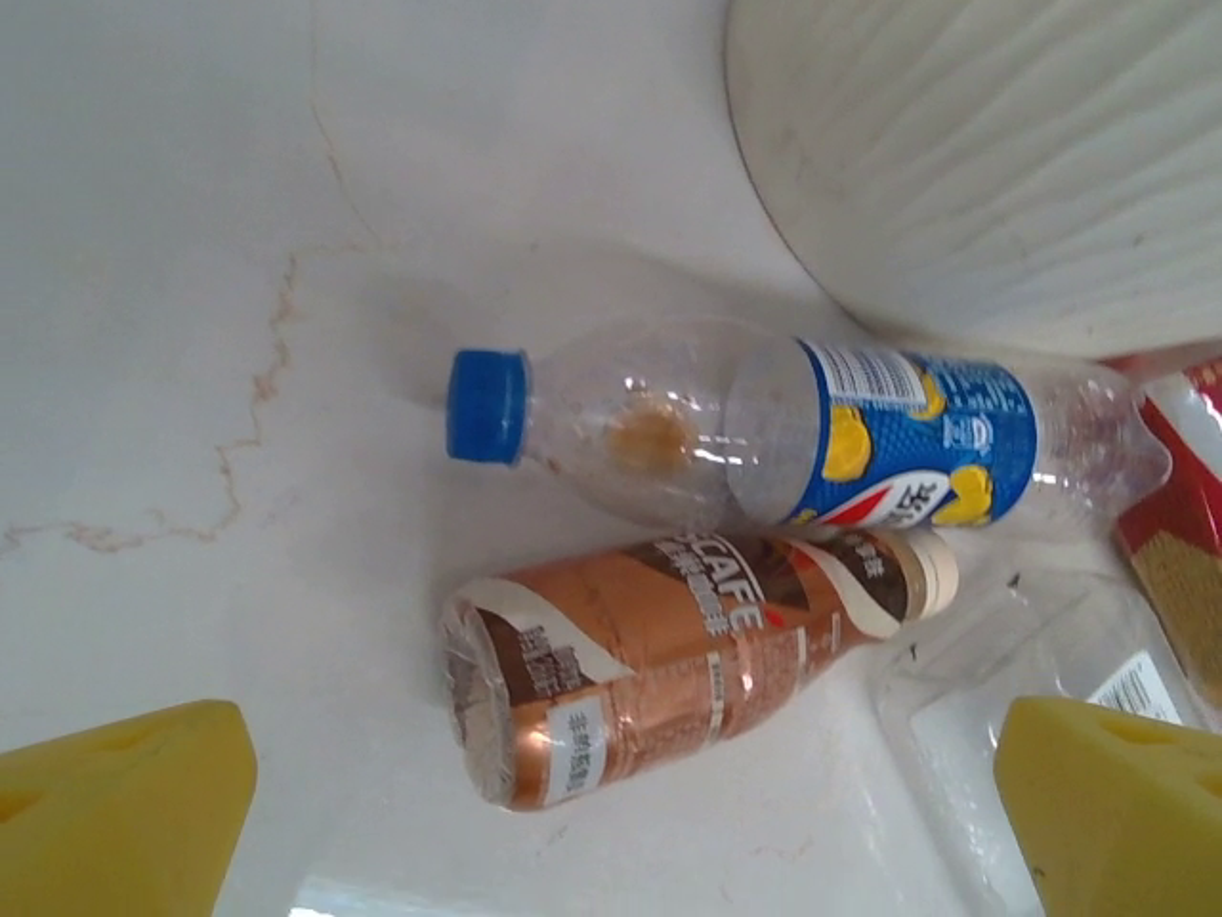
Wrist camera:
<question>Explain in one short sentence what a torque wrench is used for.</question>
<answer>A torque wrench is used to tighten a bolt or nut to a set torque.</answer>
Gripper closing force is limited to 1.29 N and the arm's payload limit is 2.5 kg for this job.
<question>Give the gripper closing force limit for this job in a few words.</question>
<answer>1.29 N</answer>
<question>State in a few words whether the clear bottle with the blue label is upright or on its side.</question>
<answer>Lying on its side</answer>
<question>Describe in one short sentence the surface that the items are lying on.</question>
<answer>They are on a smooth, whitish surface with thin brown vein-like lines.</answer>
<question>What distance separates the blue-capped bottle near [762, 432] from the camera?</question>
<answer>About 0.205 m.</answer>
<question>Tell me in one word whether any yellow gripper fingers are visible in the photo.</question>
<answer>Yes</answer>
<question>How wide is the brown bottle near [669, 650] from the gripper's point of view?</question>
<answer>About 0.053 m.</answer>
